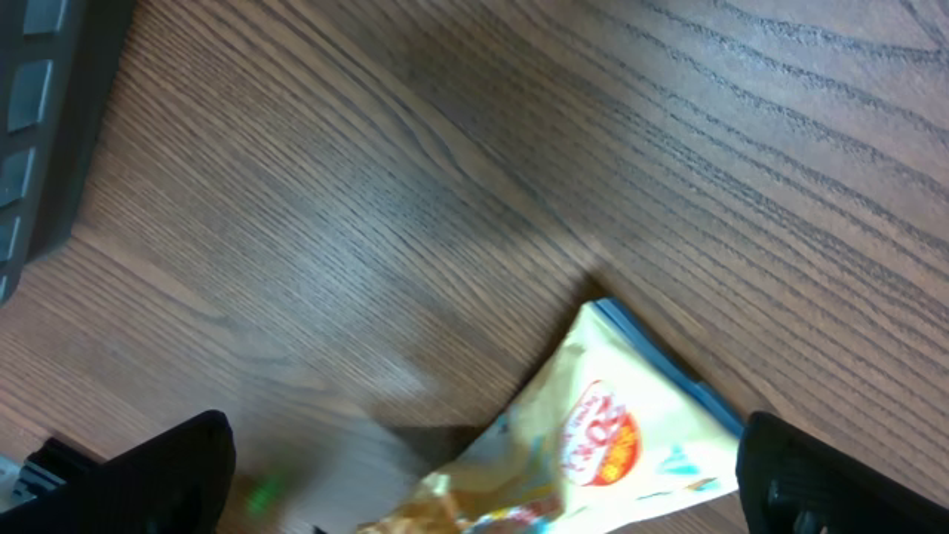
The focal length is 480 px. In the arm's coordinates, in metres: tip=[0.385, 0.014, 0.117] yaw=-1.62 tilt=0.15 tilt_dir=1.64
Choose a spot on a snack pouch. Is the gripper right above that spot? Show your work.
Snack pouch: pixel (608, 451)
Where the gripper would land: (519, 217)
Error right in the image: about 0.047 m
Error up in the image: about -0.099 m
Image right, in the arm's axes = (cos(yaw), sin(yaw)) = (cos(-1.62), sin(-1.62)) = (-0.049, -0.999)
Image up, in the arm's axes = (-sin(yaw), cos(yaw)) = (0.999, -0.049)
Move = error right * image right + error up * image up = 0.047 * (-0.049, -0.999) + (-0.099) * (0.999, -0.049) = (-0.101, -0.042) m
New position = tip + move = (0.385, 0.014) + (-0.101, -0.042) = (0.284, -0.028) m
Distance to move = sqrt((-0.101)^2 + (-0.042)^2) = 0.109 m
Lined up (within 0.02 m)? 0.109 >= 0.02, so no
